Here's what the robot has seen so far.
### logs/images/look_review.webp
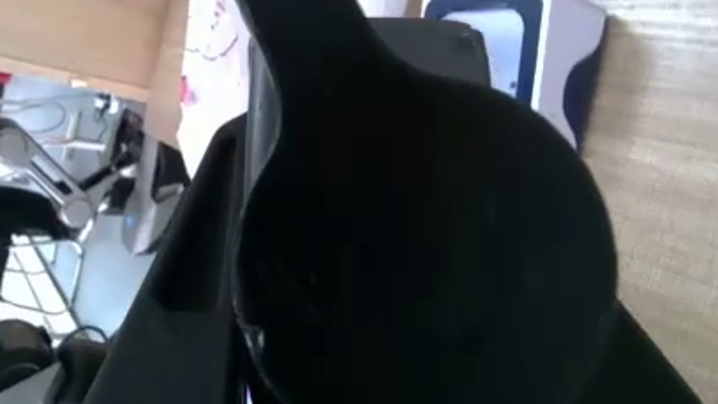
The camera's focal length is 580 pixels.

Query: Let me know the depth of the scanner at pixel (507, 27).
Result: 13.0 inches
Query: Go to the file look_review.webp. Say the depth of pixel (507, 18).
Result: 13.0 inches
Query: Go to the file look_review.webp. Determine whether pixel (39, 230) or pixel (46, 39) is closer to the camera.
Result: Pixel (46, 39)
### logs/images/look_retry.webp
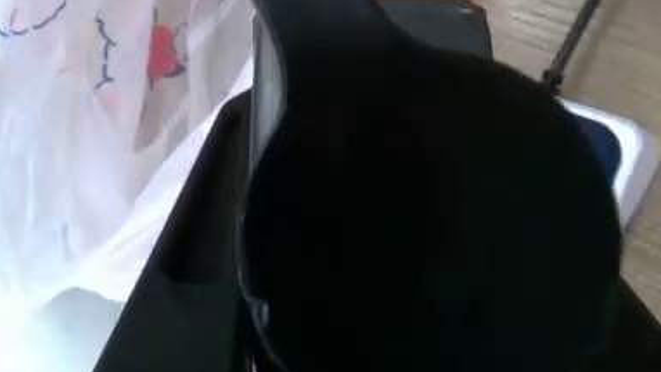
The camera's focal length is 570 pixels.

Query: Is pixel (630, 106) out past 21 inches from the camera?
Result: No
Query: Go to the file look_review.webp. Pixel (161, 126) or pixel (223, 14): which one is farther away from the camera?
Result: Pixel (161, 126)
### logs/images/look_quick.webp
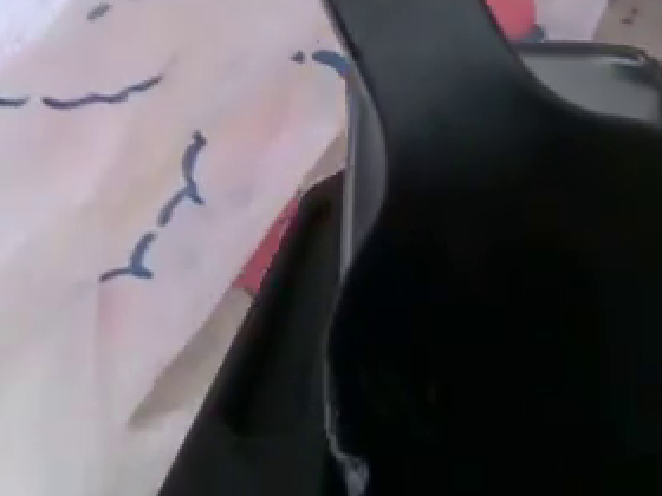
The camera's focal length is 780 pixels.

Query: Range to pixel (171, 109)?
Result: 6.3 inches
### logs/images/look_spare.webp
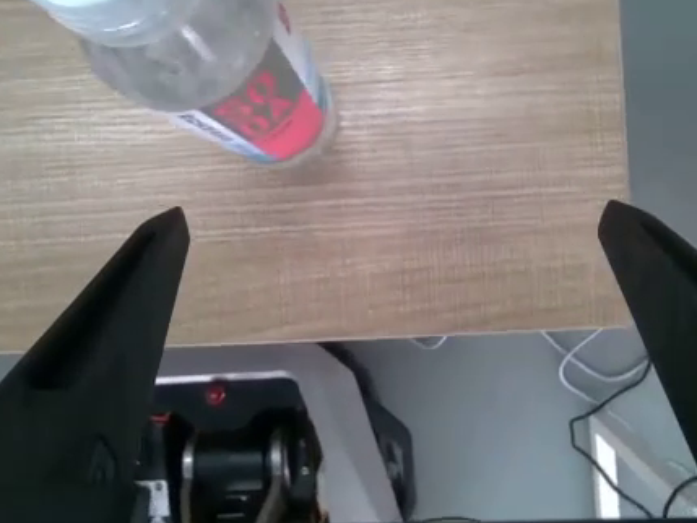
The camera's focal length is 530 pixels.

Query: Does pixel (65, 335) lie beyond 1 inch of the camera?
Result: Yes
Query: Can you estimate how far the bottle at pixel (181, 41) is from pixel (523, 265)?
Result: 8.1 inches
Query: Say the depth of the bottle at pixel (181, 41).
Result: 5.1 inches
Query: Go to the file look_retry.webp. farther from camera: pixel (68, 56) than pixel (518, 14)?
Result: Yes
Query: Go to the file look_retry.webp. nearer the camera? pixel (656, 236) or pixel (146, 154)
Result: Pixel (656, 236)
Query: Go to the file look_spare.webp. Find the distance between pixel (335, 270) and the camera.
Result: 11.0 inches
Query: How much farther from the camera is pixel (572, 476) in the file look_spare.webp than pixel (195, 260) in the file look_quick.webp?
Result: 31.1 inches
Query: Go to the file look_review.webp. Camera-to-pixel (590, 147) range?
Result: 13.4 inches
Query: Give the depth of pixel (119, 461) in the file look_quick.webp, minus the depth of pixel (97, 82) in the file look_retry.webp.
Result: -5.9 inches
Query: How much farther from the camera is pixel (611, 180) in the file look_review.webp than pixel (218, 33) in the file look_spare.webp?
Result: 7.7 inches
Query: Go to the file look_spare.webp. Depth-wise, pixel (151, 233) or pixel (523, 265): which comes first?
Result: Pixel (151, 233)
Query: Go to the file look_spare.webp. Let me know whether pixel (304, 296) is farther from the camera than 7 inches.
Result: Yes
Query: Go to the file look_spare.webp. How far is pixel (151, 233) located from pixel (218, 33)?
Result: 2.2 inches
